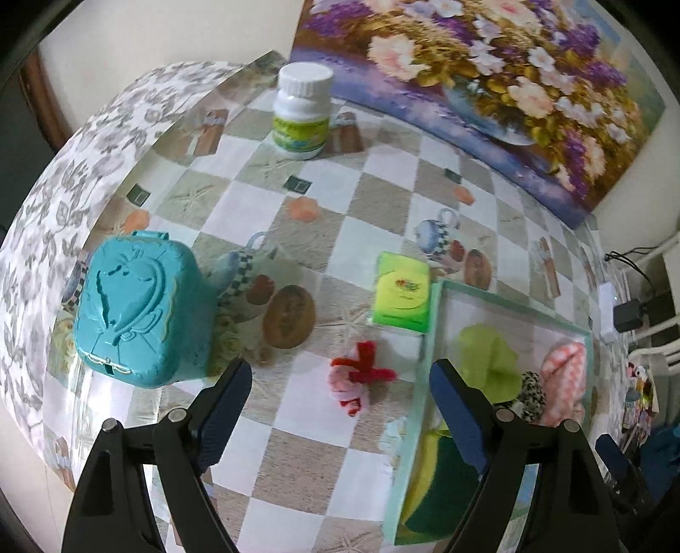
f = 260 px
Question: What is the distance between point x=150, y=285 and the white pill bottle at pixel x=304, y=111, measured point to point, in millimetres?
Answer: Roughly 196 mm.

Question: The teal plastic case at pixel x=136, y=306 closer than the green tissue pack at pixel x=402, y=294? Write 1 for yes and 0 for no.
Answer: 1

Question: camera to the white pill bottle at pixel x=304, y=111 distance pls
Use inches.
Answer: Roughly 7.7 in.

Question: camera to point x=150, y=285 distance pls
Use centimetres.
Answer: Roughly 10.7 cm.

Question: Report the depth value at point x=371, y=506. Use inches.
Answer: Roughly 6.5 in.

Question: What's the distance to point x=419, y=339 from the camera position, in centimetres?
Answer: Roughly 22.0 cm.

